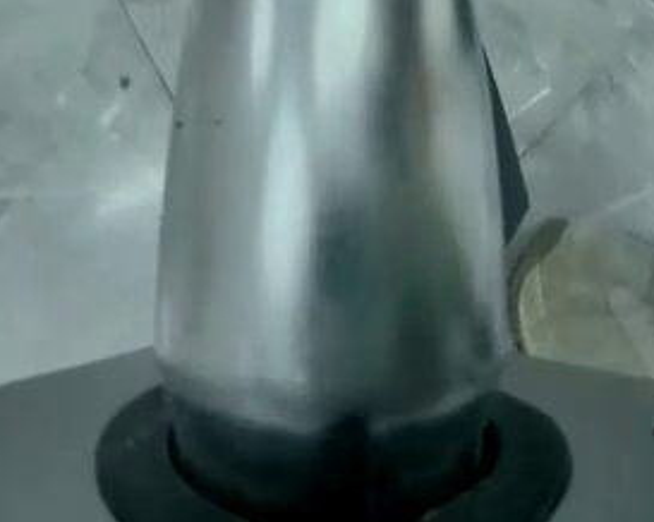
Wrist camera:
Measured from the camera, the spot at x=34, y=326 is 128 mm away.
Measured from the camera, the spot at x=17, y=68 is 136 mm away.
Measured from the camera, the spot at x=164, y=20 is 164 mm away.
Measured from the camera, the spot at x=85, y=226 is 140 mm away.
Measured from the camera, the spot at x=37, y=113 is 138 mm away.
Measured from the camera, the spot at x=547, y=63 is 254 mm away.
